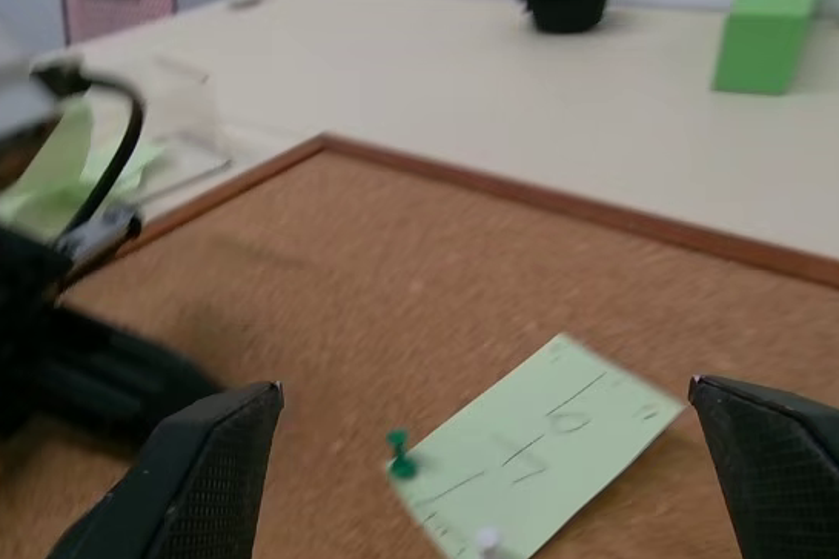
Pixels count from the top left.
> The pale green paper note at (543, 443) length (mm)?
79 mm
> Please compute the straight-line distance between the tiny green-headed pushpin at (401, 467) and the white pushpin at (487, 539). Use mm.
39 mm
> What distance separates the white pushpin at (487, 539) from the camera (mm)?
148 mm
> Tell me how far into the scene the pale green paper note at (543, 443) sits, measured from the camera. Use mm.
179 mm
